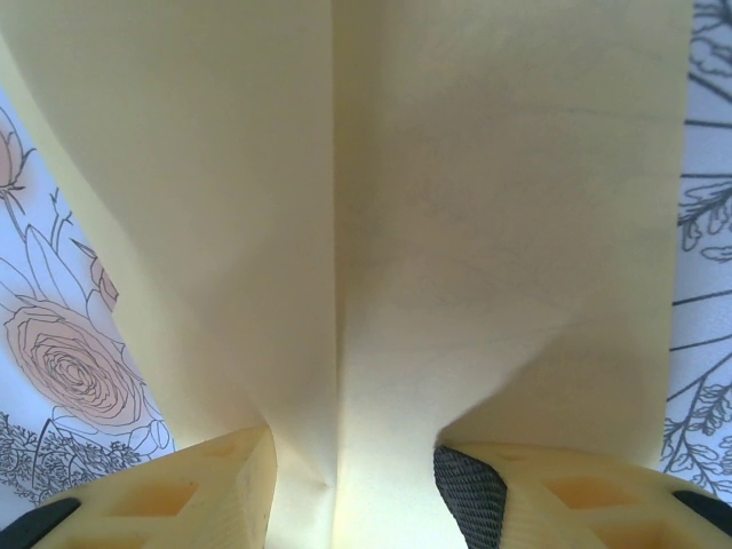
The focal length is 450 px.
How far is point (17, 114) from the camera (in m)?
0.071
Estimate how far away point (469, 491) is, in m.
0.079
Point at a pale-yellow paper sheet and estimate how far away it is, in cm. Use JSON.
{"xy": [484, 148], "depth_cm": 5.6}
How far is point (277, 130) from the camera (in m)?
0.062
